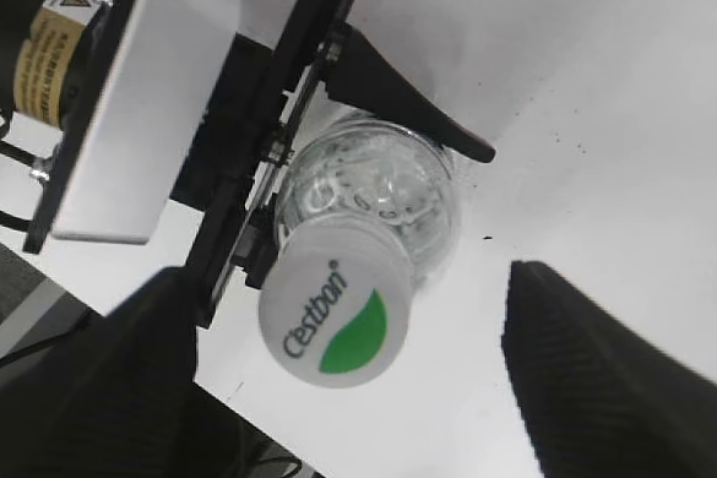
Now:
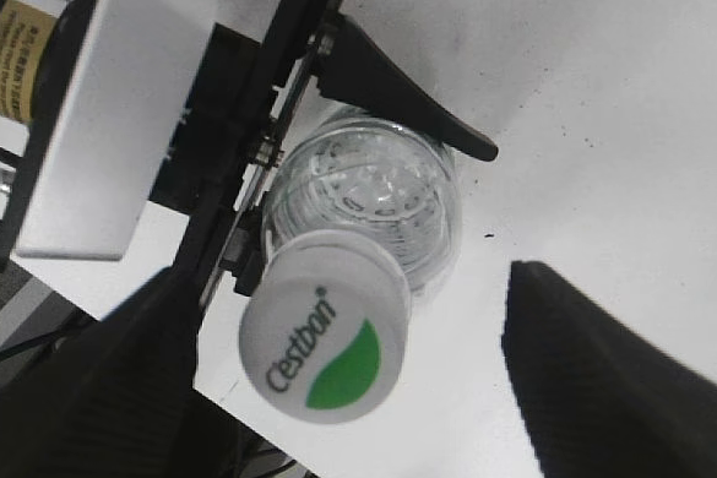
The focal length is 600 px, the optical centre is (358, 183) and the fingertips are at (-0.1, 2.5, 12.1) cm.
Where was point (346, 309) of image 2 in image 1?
[356, 280]
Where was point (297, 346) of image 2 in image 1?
[311, 314]
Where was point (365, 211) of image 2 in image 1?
[371, 210]
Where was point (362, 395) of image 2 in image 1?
[369, 360]
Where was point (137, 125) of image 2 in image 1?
[166, 119]
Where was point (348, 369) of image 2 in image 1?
[358, 335]
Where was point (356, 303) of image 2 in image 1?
[365, 274]
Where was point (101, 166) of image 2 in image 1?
[133, 155]
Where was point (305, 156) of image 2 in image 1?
[315, 154]
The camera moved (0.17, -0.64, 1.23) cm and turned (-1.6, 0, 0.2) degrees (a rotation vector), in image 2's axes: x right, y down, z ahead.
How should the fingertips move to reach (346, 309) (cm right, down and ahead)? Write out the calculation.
In image 1: (356, 280)
Lens distortion: small
Without the rotation = (356, 280) rotated by (1.6, 0, -0.2) degrees = (356, 263)
Parallax in y = 263 - 309 = -46 px
Pixels from centre = 263 - 183 = 80 px
Depth = (focal length * move down - pixels from centre * move ahead) / parallax = (600 * (-0.64) - 80 * 1.23) / (-46) = (-384 - 98.4) / (-46) = -482.4 / (-46) = 10.5 cm
Right of the camera = (x - centre x) * depth / focal length = (346 - 358) * 10.5 / 600 = -0.2 cm
Down from the camera = (y - centre y) * depth / focal length = (309 - 183) * 10.5 / 600 = 2.2 cm
From the fingertips = (right, down, depth) - fingertips = (-0.2, 2.2, 10.5) - (-0.1, 2.5, 12.1) = (-0.1, -0.3, -1.6) cm
Between the fingers? yes
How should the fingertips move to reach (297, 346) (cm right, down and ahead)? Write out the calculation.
In image 1: (311, 314)
Lens distortion: small
Without the rotation = (311, 314) rotated by (1.6, 0, -0.2) degrees = (312, 297)
Parallax in y = 297 - 346 = -49 px
Pixels from centre = 297 - 183 = 114 px
Depth = (focal length * move down - pixels from centre * move ahead) / parallax = (600 * (-0.64) - 114 * 1.23) / (-49) = (-384 - 140.22) / (-49) = -524.22 / (-49) = 10.7 cm
Right of the camera = (x - centre x) * depth / focal length = (297 - 358) * 10.7 / 600 = -1.1 cm
Down from the camera = (y - centre y) * depth / focal length = (346 - 183) * 10.7 / 600 = 2.9 cm
From the fingertips = (right, down, depth) - fingertips = (-1.1, 2.9, 10.7) - (-0.1, 2.5, 12.1) = (-1.0, 0.4, -1.4) cm
Between the fingers? yes
